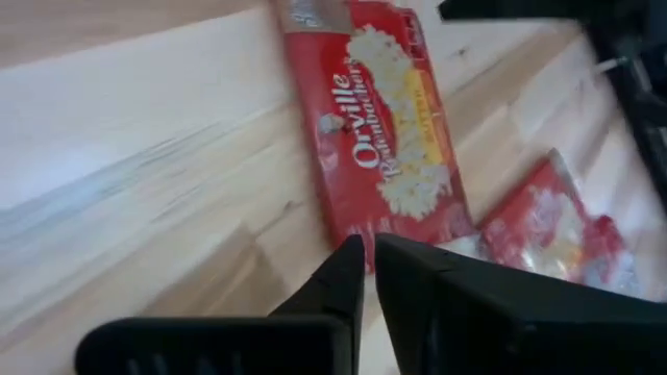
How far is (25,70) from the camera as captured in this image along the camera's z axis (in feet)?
0.37

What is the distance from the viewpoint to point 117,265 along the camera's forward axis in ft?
0.39

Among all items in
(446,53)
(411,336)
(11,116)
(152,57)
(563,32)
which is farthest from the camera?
(563,32)

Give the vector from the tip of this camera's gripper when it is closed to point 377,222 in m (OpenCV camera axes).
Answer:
(0.012, -0.002, 0.071)

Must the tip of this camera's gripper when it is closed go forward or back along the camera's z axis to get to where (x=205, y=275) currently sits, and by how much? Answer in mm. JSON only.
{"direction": "forward", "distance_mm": 27}

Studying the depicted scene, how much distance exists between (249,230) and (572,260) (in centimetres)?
28.8

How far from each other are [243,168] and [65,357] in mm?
91

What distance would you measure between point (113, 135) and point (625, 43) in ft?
1.97

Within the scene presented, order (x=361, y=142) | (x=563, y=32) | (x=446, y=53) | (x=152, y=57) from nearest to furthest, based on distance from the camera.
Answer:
(x=152, y=57)
(x=361, y=142)
(x=446, y=53)
(x=563, y=32)

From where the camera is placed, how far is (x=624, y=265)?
0.36m

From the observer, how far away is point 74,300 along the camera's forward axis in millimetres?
112

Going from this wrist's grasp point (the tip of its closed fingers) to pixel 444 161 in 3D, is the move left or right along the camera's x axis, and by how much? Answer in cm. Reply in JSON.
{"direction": "right", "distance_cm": 5.9}

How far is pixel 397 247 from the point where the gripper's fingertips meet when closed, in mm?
20

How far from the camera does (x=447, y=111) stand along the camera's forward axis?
25.1 cm

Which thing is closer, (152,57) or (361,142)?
(152,57)

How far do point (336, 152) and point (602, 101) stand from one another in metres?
0.46

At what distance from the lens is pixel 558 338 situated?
0.03 m

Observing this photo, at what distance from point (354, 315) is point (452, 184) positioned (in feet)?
0.55

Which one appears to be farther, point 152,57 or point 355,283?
point 152,57

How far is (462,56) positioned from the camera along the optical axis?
275mm

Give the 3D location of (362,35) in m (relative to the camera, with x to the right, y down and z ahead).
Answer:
(0.015, -0.091, 0.198)

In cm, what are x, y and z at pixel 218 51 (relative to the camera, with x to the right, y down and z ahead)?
(-5.5, -6.5, 15.5)

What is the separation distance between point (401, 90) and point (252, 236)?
12.7 cm

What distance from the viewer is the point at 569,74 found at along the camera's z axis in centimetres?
40.0

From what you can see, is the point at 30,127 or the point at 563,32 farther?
the point at 563,32

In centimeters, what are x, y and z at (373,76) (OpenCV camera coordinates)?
(2.2, -6.7, 19.8)

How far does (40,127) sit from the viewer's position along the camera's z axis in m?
0.11
